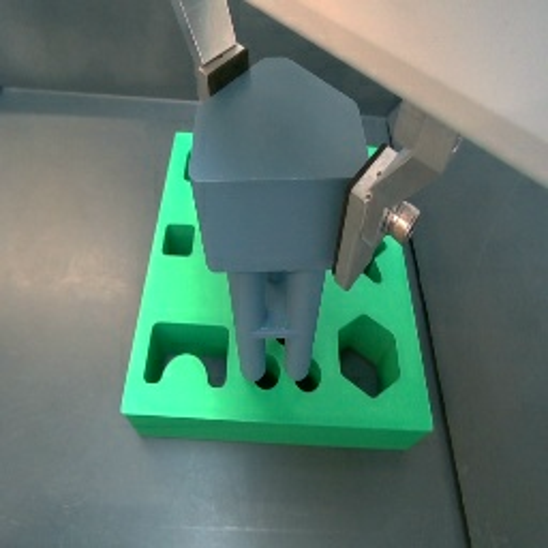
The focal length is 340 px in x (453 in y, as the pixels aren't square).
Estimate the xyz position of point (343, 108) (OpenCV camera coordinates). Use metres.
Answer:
(0.031, -0.051, 0.138)

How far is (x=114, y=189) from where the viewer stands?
1.293 ft

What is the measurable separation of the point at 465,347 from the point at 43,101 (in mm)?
556

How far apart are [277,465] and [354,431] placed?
7.1cm

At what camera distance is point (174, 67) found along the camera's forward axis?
435 mm

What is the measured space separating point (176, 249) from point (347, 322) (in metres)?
0.176

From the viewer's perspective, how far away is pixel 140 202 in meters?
0.388

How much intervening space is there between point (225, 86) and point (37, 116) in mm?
421

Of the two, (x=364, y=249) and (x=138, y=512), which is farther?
(x=138, y=512)

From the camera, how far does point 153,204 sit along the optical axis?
387mm

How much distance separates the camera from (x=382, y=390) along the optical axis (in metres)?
0.300

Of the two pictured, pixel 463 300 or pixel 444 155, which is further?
pixel 463 300

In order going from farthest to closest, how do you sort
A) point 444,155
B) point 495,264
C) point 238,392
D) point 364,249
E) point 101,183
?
point 101,183, point 495,264, point 238,392, point 364,249, point 444,155

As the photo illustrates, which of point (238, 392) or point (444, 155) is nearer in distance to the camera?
point (444, 155)

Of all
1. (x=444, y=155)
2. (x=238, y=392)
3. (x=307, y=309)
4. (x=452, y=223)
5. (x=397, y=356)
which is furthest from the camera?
(x=452, y=223)

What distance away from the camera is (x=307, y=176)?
0.120 m

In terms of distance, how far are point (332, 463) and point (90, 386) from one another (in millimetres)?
219

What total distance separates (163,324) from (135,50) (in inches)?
11.66

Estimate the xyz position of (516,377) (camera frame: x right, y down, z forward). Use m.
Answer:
(0.198, 0.062, 0.263)

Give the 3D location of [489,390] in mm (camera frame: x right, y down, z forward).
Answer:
(184, 73, 276)

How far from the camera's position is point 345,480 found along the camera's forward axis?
276 millimetres

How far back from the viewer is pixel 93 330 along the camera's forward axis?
1.048 ft

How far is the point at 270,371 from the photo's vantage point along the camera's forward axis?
0.919ft
